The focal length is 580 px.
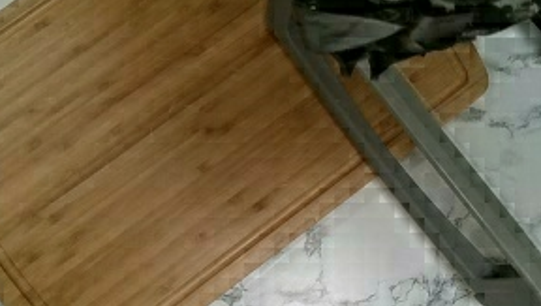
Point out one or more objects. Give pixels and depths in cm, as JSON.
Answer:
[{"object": "cutting board", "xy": [136, 145], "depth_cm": 45.6}]

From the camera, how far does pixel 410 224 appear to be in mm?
461

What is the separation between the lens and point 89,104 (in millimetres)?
464

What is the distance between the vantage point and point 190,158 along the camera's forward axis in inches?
17.84

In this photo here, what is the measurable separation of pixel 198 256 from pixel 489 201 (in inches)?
8.34

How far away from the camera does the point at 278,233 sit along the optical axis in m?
0.440

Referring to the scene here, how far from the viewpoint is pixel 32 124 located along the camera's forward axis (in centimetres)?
46.1

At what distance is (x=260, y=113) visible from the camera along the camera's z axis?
0.459 meters

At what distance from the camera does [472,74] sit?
1.521 feet

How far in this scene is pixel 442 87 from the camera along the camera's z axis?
1.517ft

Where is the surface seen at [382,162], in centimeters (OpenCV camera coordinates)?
(8.4, 0.7, 43.5)

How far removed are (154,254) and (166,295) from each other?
0.106ft

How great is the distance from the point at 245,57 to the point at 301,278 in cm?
18.2

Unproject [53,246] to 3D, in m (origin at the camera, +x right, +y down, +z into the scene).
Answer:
(-0.167, 0.072, 0.444)

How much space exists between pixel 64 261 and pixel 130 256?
5.1cm
